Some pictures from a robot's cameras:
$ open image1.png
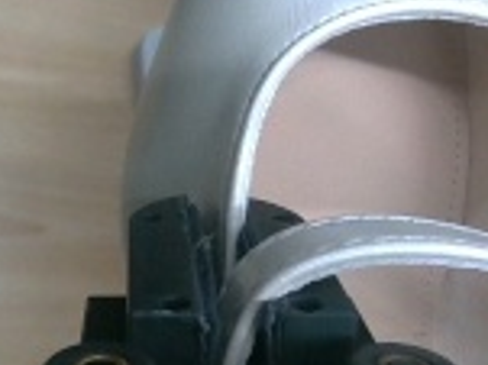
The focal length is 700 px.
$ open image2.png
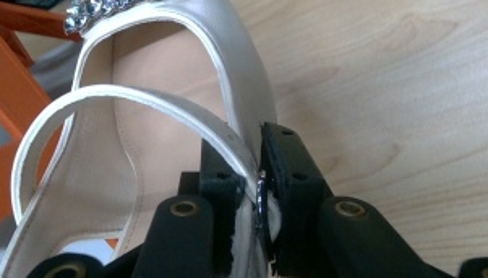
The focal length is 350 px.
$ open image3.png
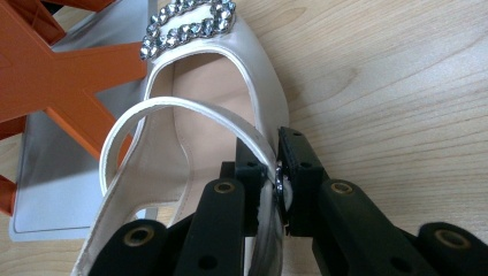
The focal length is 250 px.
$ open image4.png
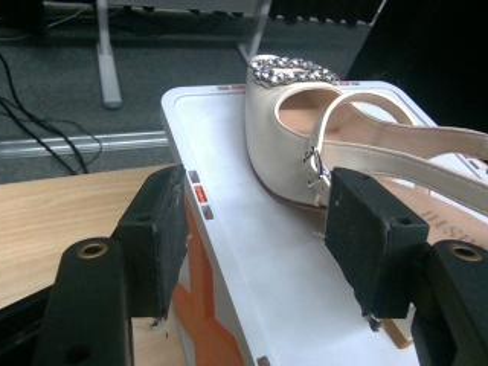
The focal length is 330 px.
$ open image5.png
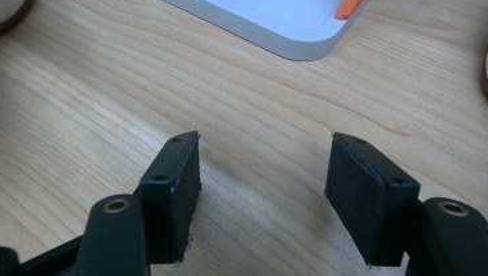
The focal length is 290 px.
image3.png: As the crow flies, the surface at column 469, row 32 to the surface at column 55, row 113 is 9.5 inches.
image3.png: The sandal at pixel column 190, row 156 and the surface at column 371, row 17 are 5.7 inches apart.
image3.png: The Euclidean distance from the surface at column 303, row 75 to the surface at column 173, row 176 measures 4.3 inches.
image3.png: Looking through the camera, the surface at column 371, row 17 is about 6.1 inches away.
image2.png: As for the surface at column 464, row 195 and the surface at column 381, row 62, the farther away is the surface at column 381, row 62.
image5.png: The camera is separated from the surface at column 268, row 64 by 5.9 inches.
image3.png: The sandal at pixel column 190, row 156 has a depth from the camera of 6.6 inches.
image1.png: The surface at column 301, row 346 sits 3.2 inches from the camera.
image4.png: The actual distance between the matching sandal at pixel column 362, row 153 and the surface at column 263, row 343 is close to 3.7 inches.
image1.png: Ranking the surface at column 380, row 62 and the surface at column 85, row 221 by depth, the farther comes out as the surface at column 85, row 221.
